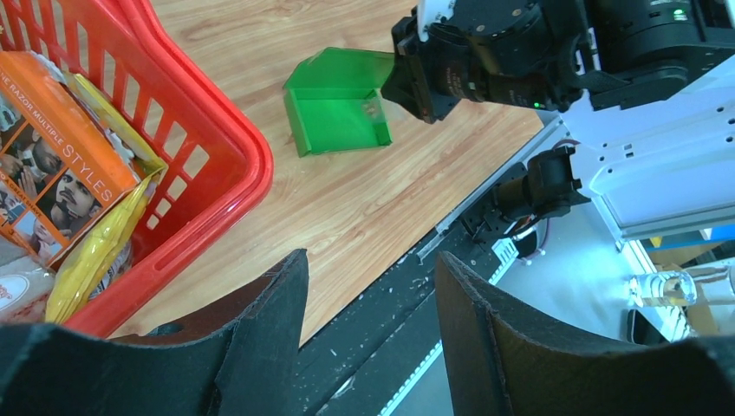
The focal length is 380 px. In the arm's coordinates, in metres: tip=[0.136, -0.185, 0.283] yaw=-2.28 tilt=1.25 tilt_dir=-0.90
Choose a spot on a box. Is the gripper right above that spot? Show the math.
Box: pixel (342, 121)
Where the gripper would land: (236, 300)
Error right in the picture ≈ 0.109 m
Error up in the picture ≈ 0.238 m
Picture right, in the arm's axes = (cos(yaw), sin(yaw)) = (cos(-2.28), sin(-2.28)) = (-0.651, -0.759)
Picture up, in the arm's axes = (-sin(yaw), cos(yaw)) = (0.759, -0.651)
Move = error right × picture right + error up × picture up = 0.109 × (-0.651, -0.759) + 0.238 × (0.759, -0.651) = (0.110, -0.238) m
Target = tip + move = (0.136, -0.185) + (0.110, -0.238) = (0.246, -0.423) m
Distance to move = √(0.110² + (-0.238)²) = 0.262 m
Lined up (within 0.02 m)? 0.262 ≥ 0.02, so no
